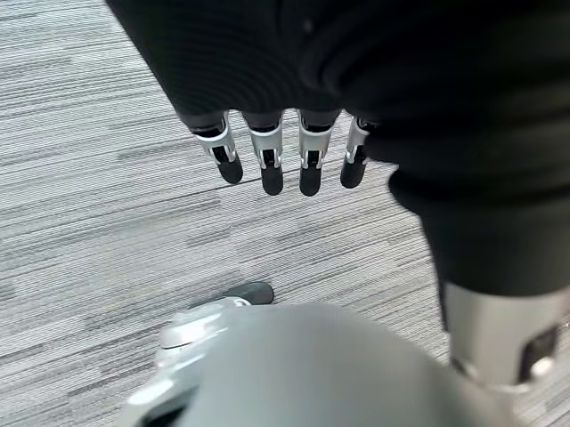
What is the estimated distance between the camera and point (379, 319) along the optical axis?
0.642 metres

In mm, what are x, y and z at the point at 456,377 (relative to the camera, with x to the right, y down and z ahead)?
(51, 45, 86)

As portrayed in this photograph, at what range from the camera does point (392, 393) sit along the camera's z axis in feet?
0.308

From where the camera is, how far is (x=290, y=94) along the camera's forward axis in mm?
80

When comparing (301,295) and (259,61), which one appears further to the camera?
(301,295)

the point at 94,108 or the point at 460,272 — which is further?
the point at 94,108

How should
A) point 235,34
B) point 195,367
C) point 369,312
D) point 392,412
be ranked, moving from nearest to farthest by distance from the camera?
1. point 235,34
2. point 392,412
3. point 195,367
4. point 369,312

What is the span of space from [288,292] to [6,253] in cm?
49.9

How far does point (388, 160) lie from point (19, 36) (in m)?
0.775

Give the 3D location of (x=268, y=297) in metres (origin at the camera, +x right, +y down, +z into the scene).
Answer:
(-0.044, 0.135, 0.556)

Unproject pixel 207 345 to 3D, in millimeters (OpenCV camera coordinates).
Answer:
(-58, 81, 195)

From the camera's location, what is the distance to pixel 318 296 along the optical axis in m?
0.604

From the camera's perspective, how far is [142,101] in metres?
0.547

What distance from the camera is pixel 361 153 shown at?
14.0cm

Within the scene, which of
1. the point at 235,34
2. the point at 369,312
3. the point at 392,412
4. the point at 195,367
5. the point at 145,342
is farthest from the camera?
the point at 369,312

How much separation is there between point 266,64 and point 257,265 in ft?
1.711

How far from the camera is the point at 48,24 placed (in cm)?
52.0

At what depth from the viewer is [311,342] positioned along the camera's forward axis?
12.8 cm

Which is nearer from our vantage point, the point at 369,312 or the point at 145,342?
the point at 145,342

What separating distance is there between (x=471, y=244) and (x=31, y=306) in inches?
25.26

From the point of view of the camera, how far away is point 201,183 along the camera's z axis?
0.564m

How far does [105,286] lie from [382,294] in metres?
0.572
